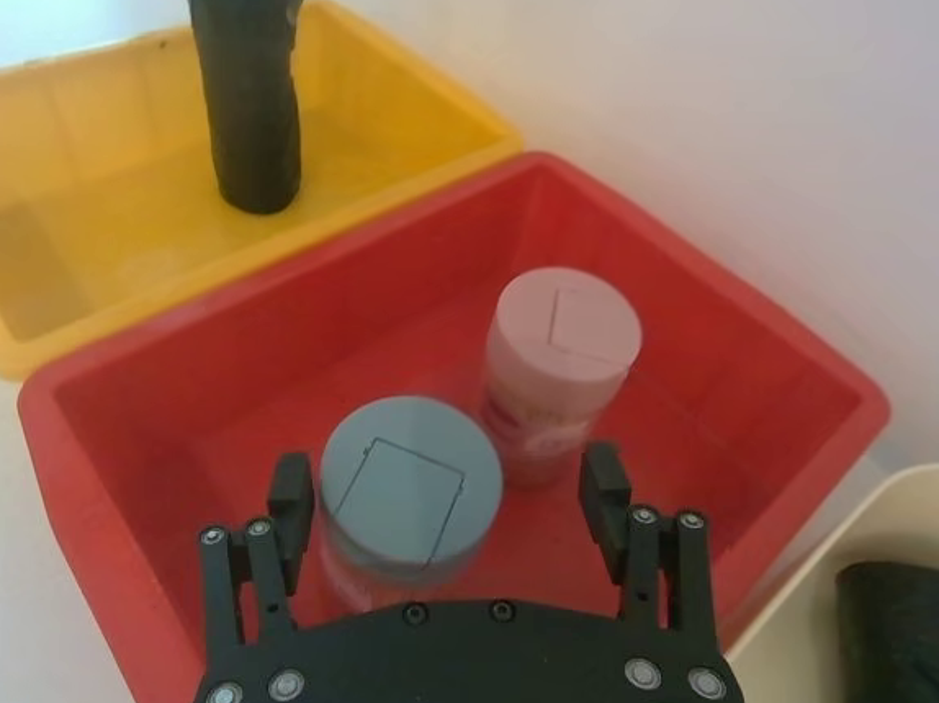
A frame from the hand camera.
- width of the blue cap in scene: 4.7 cm.
- farther object (the pink-capped jar | the bag): The bag.
